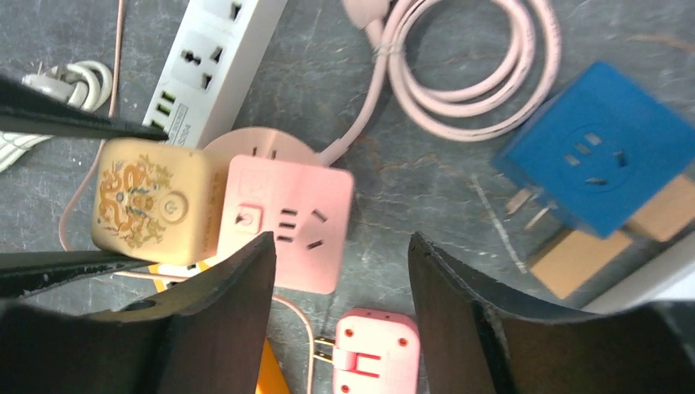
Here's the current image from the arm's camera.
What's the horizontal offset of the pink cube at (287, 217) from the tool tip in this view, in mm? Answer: 26 mm to the left
